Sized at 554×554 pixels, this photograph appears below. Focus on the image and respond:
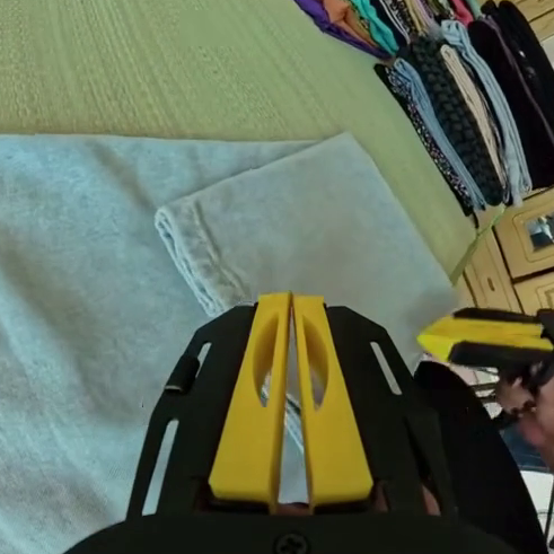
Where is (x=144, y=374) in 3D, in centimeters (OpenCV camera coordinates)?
(-9.2, 6.5, 20.2)

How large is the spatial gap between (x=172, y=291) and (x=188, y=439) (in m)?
0.186

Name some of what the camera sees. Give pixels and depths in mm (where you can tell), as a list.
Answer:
- green mat (29, 41)
- light blue jeans (6, 321): 156 mm

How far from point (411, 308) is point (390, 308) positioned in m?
0.045

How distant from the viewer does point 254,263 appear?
0.290m

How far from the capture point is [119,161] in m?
0.237

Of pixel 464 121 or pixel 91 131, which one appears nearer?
pixel 91 131

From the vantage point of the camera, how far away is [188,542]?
0.043 meters

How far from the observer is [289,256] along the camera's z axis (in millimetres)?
320

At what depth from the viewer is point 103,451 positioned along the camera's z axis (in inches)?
6.34

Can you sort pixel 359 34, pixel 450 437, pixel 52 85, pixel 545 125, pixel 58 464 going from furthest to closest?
pixel 359 34, pixel 545 125, pixel 450 437, pixel 52 85, pixel 58 464

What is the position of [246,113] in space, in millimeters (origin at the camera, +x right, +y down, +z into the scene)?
(-42, -219, 396)

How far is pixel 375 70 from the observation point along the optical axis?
0.809 meters

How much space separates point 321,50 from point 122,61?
1.686ft

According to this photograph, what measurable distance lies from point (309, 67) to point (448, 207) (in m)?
0.476

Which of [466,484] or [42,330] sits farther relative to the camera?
[466,484]

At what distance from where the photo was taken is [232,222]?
0.960 feet

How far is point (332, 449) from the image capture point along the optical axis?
6.6 centimetres
